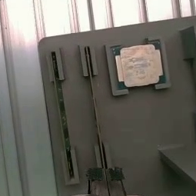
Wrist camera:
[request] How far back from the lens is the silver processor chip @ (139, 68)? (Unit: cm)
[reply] 32.9
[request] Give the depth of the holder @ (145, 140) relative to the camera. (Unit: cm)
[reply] 34.9
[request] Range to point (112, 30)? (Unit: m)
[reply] 0.339
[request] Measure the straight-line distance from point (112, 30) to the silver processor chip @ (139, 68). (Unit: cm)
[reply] 5.3
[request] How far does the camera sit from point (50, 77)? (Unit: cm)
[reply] 33.1
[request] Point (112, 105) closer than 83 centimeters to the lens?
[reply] yes
